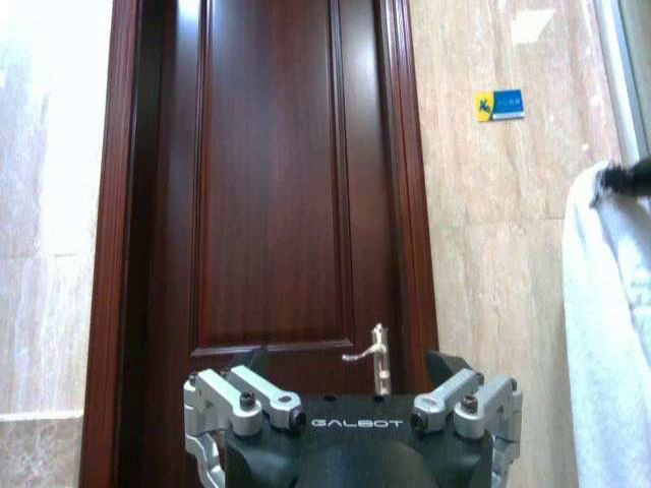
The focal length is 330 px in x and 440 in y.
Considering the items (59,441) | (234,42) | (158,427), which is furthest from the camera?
(234,42)

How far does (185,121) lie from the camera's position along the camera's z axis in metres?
0.997

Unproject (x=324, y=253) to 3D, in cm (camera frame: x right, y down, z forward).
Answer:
(-2.0, 1.3, 92.5)

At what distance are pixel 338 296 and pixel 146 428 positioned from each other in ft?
1.838

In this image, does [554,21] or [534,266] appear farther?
[554,21]

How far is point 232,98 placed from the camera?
3.311 feet

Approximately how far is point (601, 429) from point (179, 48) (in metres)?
1.269

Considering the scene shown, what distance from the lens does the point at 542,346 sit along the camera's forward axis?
2.525 ft

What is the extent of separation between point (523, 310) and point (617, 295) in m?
0.217

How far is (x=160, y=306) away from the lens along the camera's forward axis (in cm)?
90.8

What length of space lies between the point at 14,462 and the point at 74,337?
22.2 centimetres

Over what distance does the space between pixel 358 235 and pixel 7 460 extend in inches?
35.89

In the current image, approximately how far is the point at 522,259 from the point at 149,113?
105.1 centimetres

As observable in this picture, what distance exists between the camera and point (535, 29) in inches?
35.75

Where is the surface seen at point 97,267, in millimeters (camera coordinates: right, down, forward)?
(-587, 39, 817)

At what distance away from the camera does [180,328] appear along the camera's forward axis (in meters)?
0.898

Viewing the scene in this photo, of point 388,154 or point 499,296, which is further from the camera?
point 388,154

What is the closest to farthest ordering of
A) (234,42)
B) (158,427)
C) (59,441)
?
(59,441)
(158,427)
(234,42)

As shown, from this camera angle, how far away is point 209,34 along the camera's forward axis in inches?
41.09

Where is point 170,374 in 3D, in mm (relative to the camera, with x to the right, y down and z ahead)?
(-434, 256, 879)

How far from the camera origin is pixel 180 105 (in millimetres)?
1006

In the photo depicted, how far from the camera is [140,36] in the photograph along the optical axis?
36.91 inches

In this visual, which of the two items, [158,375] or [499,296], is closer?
[499,296]
